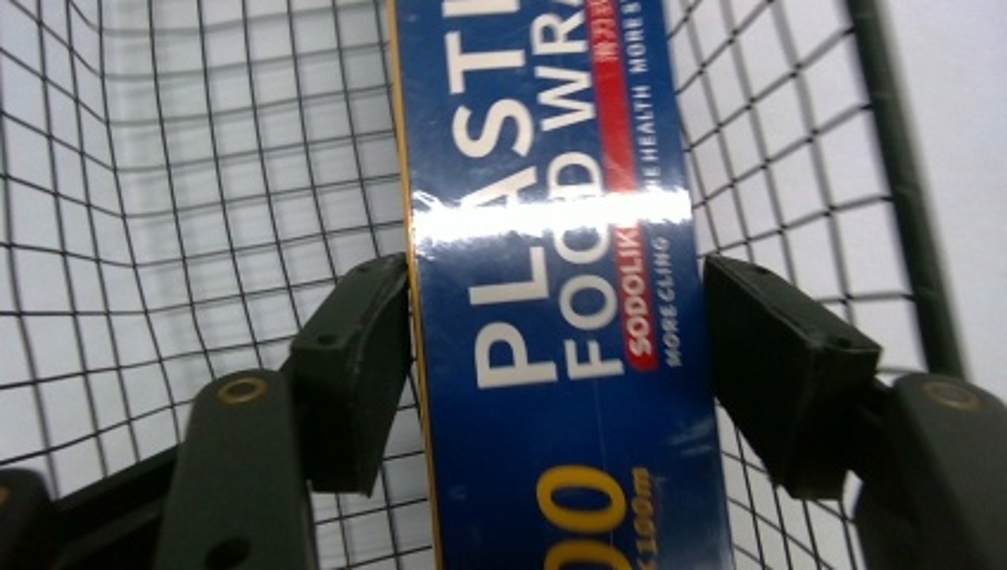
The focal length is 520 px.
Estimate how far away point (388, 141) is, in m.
0.155
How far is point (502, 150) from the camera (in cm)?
8.2
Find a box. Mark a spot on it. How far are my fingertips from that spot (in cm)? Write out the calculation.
Where the fingertips would meet: pixel (549, 294), depth: about 11.2 cm
Box: pixel (578, 478), depth: about 7.6 cm
Forward = object depth - fingertip depth = 7.6 - 11.2 = -3.6 cm
Right of the fingertips: about 0.1 cm
Down from the fingertips: about 2.7 cm
Distance = sqrt(forward^2 + right^2 + down^2) = sqrt((-3.6)^2 + 0.1^2 + 2.7^2) = 4.5 cm
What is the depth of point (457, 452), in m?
0.077
